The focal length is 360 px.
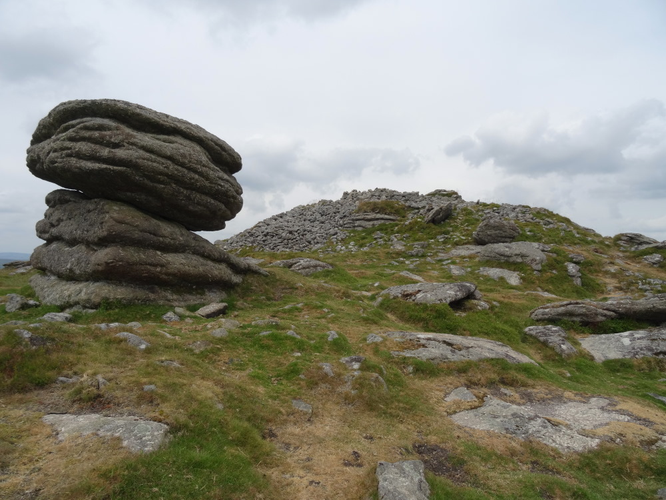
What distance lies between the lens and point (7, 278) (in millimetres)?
36250

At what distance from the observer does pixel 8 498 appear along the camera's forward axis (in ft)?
22.2

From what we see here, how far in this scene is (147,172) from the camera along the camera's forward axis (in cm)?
2288

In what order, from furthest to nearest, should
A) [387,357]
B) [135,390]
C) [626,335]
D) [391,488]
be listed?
[626,335] > [387,357] > [135,390] > [391,488]

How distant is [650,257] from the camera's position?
154ft

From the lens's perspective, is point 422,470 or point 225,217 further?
point 225,217

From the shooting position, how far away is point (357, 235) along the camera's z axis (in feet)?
213

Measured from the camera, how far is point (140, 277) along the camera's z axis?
22.3 metres

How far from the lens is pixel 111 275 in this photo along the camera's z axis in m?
21.6

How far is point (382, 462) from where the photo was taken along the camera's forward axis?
10.4 meters

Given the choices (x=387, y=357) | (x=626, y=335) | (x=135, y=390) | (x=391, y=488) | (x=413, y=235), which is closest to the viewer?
(x=391, y=488)

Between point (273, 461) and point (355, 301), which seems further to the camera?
point (355, 301)

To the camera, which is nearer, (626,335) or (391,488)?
(391,488)

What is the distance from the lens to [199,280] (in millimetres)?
25453

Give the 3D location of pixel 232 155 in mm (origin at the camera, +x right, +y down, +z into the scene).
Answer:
(-8158, -7670, 28984)

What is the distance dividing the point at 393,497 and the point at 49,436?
28.7 feet

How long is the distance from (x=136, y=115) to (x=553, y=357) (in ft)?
104

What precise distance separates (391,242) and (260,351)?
4434cm

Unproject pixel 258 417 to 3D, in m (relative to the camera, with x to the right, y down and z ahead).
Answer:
(-2.59, 5.81, 12.40)

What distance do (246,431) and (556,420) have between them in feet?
40.4

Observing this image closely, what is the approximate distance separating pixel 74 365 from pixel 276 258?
37.3m

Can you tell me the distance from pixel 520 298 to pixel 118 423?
3291 cm

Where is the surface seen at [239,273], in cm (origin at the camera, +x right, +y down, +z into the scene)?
(-793, 200, 3019)
